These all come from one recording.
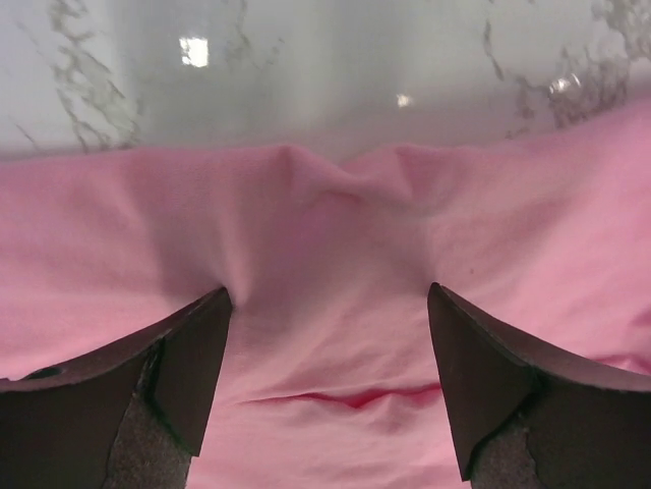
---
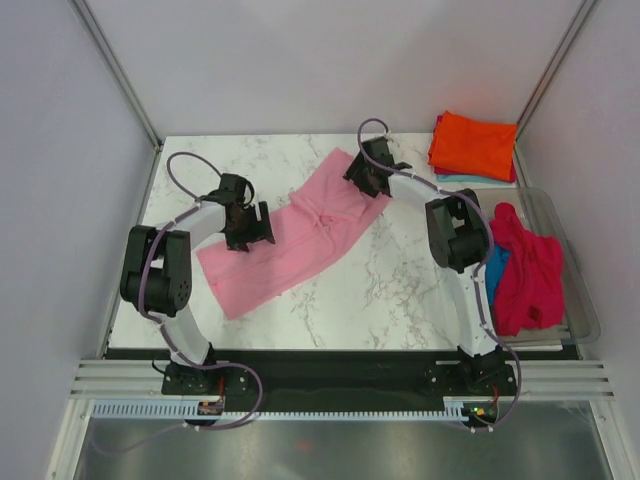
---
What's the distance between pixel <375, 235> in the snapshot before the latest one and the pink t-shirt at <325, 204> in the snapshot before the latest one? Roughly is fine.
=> 2 cm or so.
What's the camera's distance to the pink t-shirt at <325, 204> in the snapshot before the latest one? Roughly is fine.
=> Roughly 13 cm from the viewpoint.
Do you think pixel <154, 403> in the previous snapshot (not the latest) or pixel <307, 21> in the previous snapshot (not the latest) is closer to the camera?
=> The nearer one is pixel <154, 403> in the previous snapshot (not the latest).
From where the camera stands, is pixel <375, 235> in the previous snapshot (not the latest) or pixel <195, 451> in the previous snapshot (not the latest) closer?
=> Pixel <195, 451> in the previous snapshot (not the latest).
